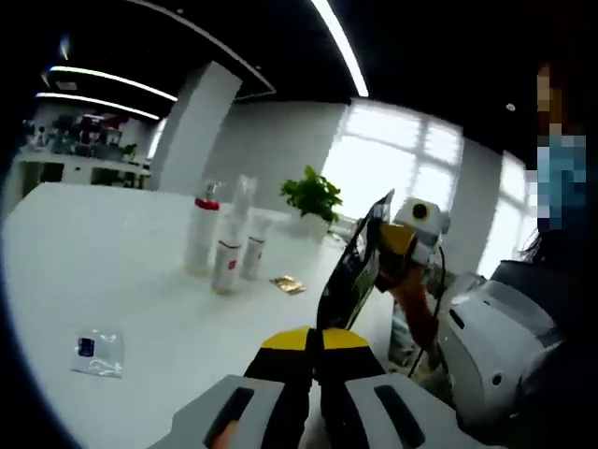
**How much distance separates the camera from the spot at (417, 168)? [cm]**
That's 211.0 centimetres.

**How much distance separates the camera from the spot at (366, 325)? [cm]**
That's 34.4 centimetres.

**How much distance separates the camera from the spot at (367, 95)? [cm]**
That's 201.7 centimetres.

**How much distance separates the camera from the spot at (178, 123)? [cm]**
That's 193.8 centimetres.

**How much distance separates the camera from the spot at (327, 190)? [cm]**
That's 112.3 centimetres.

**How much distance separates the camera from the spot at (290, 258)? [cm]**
That's 59.9 centimetres.

